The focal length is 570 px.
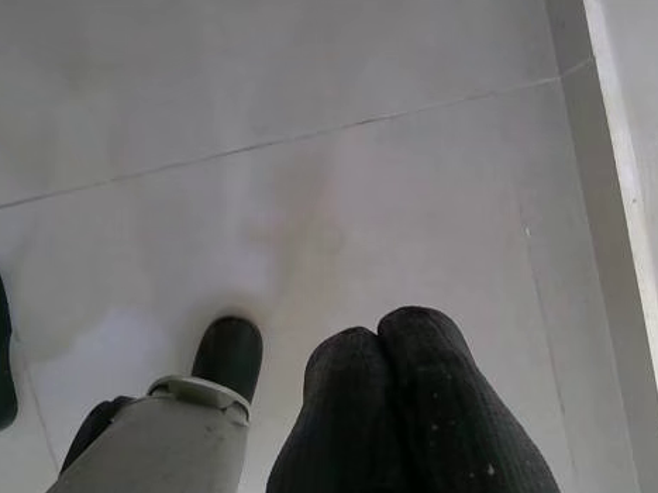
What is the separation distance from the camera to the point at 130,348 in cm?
63.2

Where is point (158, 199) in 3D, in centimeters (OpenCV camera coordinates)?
(-18.8, -5.1, 62.4)

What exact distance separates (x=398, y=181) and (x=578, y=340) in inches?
11.01

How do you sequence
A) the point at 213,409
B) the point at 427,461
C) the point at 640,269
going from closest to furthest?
1. the point at 427,461
2. the point at 213,409
3. the point at 640,269

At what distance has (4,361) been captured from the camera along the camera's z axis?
61.8 cm

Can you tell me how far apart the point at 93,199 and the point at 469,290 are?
435mm

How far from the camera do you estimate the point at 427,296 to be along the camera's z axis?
2.090 ft

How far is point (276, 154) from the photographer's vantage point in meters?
0.63

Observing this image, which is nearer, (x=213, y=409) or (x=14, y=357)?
(x=213, y=409)

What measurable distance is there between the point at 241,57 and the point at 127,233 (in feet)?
0.76

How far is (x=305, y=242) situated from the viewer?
2.083 feet

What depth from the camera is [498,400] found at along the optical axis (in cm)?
6.9

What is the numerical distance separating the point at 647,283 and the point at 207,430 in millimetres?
512

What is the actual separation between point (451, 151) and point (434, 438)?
1.957ft

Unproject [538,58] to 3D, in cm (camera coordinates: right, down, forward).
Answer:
(23.3, -20.8, 62.1)

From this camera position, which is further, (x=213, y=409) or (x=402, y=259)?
(x=402, y=259)

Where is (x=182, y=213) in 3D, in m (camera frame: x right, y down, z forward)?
(-0.162, -0.036, 0.627)

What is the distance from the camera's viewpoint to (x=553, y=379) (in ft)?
2.09

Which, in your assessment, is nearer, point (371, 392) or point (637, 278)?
point (371, 392)

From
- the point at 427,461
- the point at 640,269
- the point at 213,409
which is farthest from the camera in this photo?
the point at 640,269

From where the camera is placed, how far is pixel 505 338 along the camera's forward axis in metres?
0.64

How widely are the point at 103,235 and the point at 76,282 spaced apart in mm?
61

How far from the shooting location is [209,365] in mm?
574
